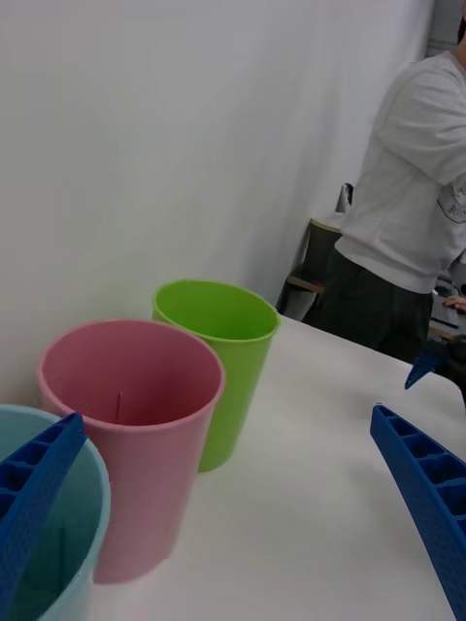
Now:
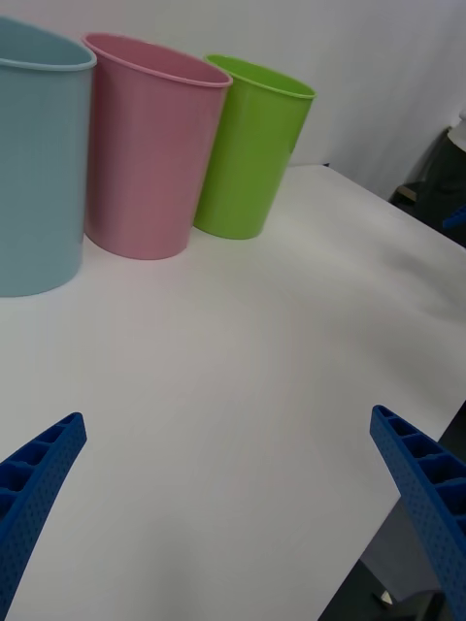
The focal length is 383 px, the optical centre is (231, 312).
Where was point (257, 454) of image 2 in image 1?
out of view
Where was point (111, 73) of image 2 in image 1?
[101, 439]
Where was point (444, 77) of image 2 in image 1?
[303, 189]
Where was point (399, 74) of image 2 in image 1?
[276, 203]
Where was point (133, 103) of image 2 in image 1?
[134, 458]
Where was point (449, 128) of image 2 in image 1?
[311, 219]
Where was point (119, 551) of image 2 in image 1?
out of view
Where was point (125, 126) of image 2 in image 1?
[124, 479]
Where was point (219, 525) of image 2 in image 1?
out of view
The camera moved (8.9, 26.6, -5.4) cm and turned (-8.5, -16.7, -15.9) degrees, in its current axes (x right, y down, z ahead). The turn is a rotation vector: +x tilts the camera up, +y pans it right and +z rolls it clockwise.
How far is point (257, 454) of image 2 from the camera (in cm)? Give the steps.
Same point in image 1: out of view, so can't triangulate
Depth ≈ 34.3 cm
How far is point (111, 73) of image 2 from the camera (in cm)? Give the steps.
Same point in image 1: (101, 439)
Lens distortion: small
With the camera's turn undone = (101, 439) rotated by (8.5, 16.7, 15.9) degrees = (199, 351)
Parallax in y = 351 − 73 = 278 px
Pixels from centre = 351 − 312 = 39 px
Depth = (focal length × move down − pixels from centre × move ahead) ÷ parallax = (383 × 26.6 − 39 × (-5.4)) ÷ 278 = (10187.8 − (-210.6)) ÷ 278 = 10398.4 ÷ 278 = 37.4 cm
